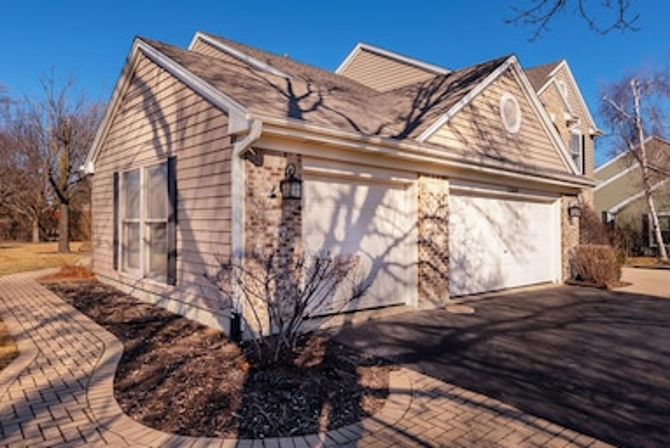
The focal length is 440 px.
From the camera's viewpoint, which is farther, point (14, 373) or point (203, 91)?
point (203, 91)

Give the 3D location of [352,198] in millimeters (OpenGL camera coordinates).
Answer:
(255, 411, -6996)

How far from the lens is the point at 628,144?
1960 cm

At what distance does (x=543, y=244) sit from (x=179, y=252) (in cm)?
866

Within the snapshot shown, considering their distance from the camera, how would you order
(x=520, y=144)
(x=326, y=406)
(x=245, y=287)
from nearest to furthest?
(x=326, y=406)
(x=245, y=287)
(x=520, y=144)

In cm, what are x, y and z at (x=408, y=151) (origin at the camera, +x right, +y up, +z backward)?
(115, 117, -706)

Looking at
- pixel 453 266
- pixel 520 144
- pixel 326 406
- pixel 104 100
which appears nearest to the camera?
pixel 326 406

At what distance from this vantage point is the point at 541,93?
1729 centimetres

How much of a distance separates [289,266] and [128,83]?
5.86 m

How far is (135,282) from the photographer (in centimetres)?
853

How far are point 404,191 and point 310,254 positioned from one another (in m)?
2.28

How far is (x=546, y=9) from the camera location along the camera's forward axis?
4.24m

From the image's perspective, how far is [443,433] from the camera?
3.54 metres

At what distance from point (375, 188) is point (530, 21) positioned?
3.53 meters

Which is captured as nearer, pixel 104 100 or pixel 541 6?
pixel 541 6

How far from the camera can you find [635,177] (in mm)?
23575

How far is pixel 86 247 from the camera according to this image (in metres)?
21.4

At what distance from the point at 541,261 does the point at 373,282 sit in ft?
18.9

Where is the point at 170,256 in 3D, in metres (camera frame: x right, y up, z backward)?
(-2.69, -0.52, -7.12)

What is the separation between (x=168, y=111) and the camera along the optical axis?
24.7 feet

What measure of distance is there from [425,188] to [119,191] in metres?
6.23

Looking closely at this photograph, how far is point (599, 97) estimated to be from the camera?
20.5 metres

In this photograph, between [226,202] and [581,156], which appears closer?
[226,202]
